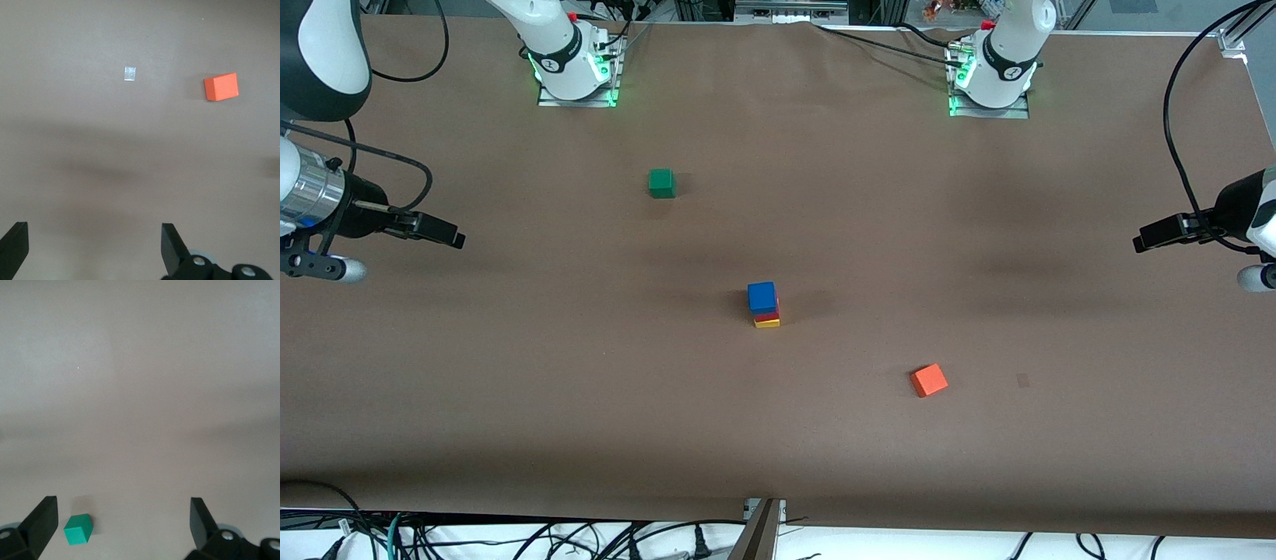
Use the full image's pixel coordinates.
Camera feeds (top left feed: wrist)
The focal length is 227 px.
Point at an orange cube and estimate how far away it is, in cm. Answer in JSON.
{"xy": [221, 87], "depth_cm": 48.0}
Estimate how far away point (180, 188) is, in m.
0.578
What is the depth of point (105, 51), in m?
0.501
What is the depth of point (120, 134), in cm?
54.4
